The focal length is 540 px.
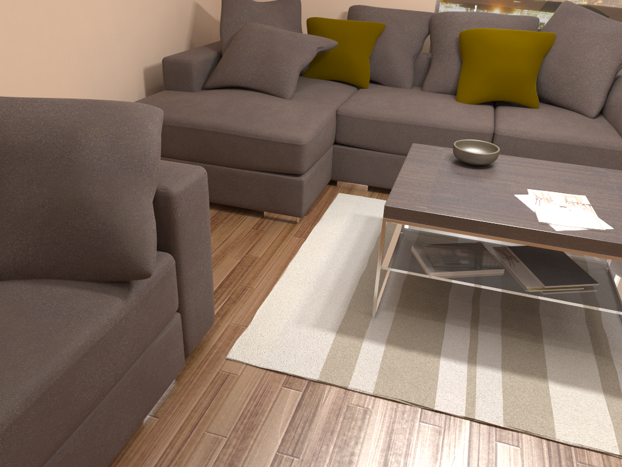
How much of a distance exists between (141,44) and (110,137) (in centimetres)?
246

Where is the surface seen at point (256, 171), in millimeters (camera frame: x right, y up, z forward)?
(-316, 359, 3136)

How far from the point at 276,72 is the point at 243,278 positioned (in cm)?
155

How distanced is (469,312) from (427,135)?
4.34 ft

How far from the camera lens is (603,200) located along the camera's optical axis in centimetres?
229

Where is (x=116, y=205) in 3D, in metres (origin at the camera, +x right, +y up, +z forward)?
(-0.57, 0.08, 1.59)

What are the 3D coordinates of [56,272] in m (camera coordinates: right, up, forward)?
(-0.74, -0.11, 1.57)

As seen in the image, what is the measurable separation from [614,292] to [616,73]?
186 cm

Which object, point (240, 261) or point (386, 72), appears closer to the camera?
point (240, 261)

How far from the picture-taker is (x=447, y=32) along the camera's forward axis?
12.8 feet

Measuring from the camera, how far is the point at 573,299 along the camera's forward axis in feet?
7.01

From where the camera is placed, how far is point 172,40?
4197mm

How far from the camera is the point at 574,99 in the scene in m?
3.50

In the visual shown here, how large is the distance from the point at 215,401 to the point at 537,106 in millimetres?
2906

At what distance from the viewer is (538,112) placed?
3.53m

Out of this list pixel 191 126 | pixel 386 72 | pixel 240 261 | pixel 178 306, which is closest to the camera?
pixel 178 306

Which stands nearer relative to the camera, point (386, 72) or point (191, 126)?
point (191, 126)

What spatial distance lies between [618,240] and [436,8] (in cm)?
307

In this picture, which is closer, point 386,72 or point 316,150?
point 316,150

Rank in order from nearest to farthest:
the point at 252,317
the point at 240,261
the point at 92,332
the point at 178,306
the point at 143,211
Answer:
the point at 92,332 < the point at 143,211 < the point at 178,306 < the point at 252,317 < the point at 240,261

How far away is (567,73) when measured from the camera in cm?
353

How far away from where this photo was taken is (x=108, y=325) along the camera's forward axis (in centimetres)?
148

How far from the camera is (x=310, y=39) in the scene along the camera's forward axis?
370 cm
